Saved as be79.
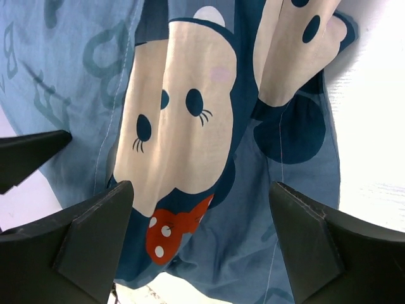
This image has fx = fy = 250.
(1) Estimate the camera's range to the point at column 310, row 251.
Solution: 9.1 cm.
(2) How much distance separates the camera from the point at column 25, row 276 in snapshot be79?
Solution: 6.1 cm.
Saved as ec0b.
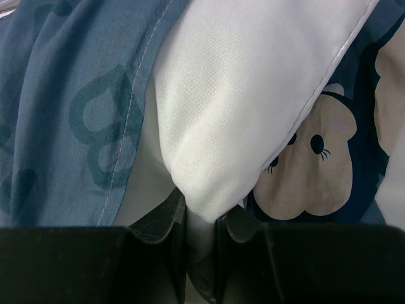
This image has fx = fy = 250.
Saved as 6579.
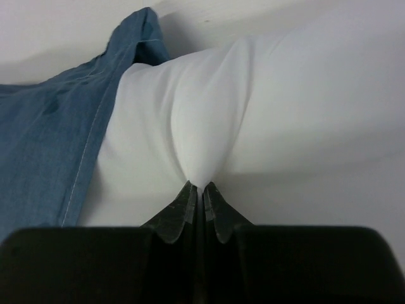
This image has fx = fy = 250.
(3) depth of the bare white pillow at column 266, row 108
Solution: 16.9 cm.
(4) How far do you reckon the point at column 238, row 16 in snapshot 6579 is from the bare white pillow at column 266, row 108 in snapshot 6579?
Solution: 11.9 cm.
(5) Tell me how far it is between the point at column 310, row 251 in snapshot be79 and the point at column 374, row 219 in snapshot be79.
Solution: 16.0 cm.
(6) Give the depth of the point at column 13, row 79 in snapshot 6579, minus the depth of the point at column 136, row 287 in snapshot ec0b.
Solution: 32.6 cm.
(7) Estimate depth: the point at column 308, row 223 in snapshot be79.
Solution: 9.3 cm.
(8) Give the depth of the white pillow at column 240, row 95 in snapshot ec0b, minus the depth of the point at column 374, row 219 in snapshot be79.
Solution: -11.1 cm.
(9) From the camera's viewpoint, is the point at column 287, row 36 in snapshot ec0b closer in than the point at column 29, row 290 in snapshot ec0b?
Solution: No.
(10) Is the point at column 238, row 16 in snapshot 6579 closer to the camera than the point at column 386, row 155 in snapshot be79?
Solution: No.
